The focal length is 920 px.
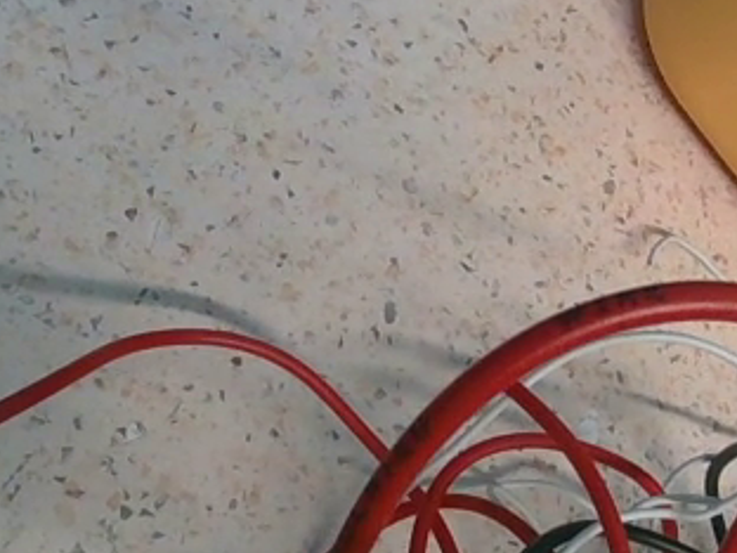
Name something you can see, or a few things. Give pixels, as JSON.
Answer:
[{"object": "red cable", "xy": [657, 296]}]

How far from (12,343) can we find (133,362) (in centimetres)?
2.4

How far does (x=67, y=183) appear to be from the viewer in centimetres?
18.8

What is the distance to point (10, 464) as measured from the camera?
167mm

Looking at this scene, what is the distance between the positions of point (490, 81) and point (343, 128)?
1.98 inches

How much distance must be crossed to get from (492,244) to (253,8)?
0.082 m

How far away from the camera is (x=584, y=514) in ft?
0.754

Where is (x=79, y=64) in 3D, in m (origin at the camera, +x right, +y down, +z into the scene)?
(-0.062, -0.045, 0.197)

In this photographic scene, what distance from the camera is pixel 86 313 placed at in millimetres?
182

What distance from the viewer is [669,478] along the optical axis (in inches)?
9.69

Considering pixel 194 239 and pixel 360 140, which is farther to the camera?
pixel 360 140

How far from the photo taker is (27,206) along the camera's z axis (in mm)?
183

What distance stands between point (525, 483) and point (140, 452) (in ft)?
0.312

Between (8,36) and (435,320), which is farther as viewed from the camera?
(435,320)

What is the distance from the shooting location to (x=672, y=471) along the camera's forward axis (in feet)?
0.817

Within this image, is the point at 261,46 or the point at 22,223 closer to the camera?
the point at 22,223

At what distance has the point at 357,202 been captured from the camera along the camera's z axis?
8.75 inches

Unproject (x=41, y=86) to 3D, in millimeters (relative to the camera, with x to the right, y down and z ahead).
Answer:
(-68, -40, 191)
